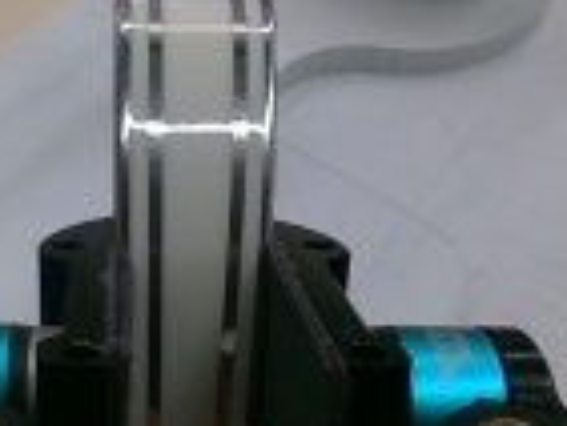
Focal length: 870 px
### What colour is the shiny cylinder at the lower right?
Bright blue, or turquoise

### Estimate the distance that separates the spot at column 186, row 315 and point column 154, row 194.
12 millimetres.

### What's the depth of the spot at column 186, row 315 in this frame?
85 millimetres.

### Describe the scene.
A clear, shiny piece with a pale centre and dark stripes stands upright in front of black gripper-like parts. Shiny blue cylindrical parts sit at the lower left and right. Behind them is a pale, cloth-like surface with a curved grey strip across the top right.

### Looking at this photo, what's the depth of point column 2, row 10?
454 millimetres.

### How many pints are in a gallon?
Eight pints

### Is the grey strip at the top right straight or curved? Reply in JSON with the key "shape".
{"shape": "curved"}

